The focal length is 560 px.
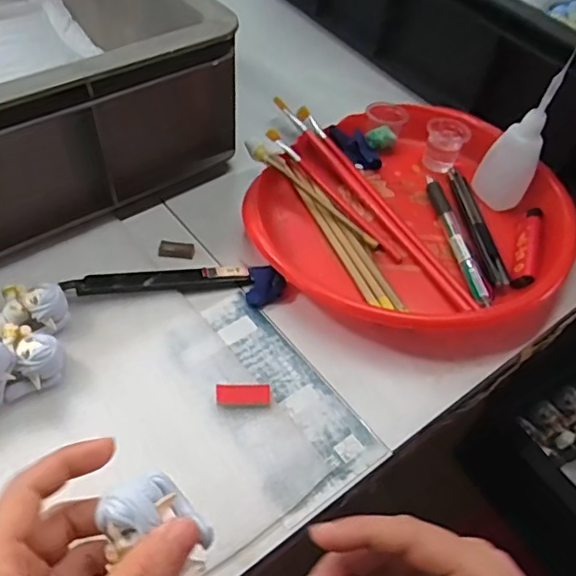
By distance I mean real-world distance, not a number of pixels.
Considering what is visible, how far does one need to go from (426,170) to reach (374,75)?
0.480 ft

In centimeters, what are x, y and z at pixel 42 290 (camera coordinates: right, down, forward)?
(-16.0, 0.2, 36.5)

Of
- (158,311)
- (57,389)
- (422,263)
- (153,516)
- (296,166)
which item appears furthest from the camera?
(296,166)

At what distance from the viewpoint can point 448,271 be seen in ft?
1.414

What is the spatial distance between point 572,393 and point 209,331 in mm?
408

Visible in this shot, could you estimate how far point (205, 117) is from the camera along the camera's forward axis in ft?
1.514

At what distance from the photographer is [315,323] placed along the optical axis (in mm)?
401

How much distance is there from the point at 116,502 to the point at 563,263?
1.171 feet

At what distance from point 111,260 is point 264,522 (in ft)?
0.742

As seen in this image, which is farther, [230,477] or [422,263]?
[422,263]

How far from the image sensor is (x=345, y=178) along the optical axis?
1.586 feet

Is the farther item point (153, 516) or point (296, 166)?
point (296, 166)

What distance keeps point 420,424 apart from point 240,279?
162 mm

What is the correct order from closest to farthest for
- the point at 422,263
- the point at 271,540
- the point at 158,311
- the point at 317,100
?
the point at 271,540, the point at 158,311, the point at 422,263, the point at 317,100

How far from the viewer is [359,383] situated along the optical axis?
1.224 ft

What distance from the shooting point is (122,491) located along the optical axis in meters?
0.219

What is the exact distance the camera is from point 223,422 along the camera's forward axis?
1.137 feet

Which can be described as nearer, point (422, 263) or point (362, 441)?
point (362, 441)

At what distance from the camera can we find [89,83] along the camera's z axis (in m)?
0.365

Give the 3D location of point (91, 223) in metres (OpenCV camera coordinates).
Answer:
(-0.156, -0.051, 0.446)

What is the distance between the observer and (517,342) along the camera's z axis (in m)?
0.412

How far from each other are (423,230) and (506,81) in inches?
6.03

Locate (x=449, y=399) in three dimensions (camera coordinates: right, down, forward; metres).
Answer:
(0.108, 0.075, 0.379)
